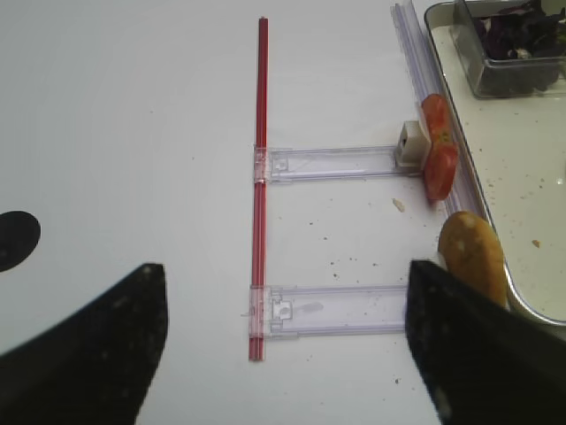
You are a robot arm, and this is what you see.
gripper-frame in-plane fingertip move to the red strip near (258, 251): 2.0 cm to the left and 10.7 cm down
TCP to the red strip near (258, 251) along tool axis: 21.4 cm
